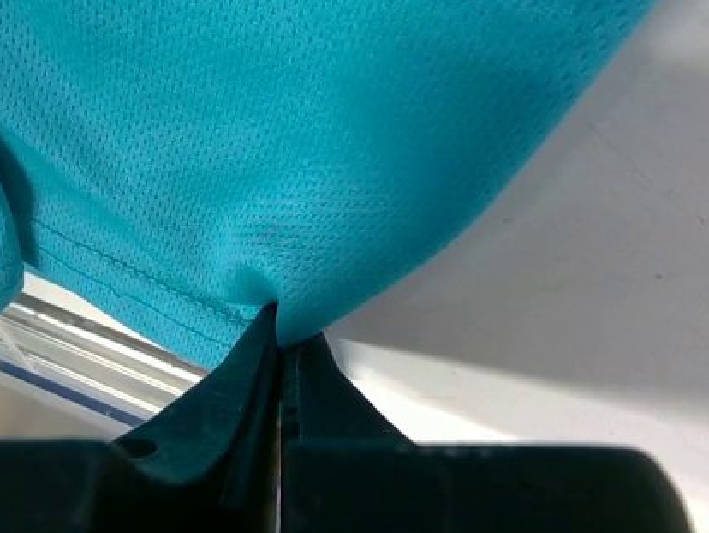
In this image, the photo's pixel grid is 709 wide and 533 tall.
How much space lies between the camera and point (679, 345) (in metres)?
0.11

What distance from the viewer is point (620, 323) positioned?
0.370 feet

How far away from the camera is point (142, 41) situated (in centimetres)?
9.2

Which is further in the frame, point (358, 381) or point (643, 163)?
point (358, 381)

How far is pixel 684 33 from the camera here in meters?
0.07

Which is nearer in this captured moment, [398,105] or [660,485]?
[660,485]

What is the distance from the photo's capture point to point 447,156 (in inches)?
3.45

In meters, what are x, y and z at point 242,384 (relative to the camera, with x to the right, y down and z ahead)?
(-0.016, 0.017, 0.097)

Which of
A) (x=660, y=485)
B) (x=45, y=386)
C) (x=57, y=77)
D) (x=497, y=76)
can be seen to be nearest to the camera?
(x=660, y=485)

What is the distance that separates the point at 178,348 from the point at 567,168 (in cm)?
10.7

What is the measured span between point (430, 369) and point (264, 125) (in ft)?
0.24

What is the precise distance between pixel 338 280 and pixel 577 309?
4.0 centimetres

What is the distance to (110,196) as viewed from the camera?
0.12 m

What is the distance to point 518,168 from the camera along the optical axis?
0.288 feet

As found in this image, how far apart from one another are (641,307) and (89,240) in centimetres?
11.0

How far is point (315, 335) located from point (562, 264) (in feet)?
0.15

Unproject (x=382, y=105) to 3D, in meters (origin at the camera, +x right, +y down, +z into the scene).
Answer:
(0.004, -0.020, 0.085)

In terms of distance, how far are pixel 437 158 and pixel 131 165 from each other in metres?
0.06

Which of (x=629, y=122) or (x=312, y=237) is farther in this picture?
(x=312, y=237)

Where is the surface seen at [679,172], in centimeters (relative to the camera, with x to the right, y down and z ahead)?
(4.0, -1.2, 8.5)

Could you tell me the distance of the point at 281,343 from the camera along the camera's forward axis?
12.0 cm

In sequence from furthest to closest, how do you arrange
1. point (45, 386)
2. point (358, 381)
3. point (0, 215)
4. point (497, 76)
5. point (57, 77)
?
point (45, 386) > point (358, 381) > point (0, 215) > point (57, 77) > point (497, 76)

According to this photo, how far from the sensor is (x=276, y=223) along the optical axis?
0.359ft
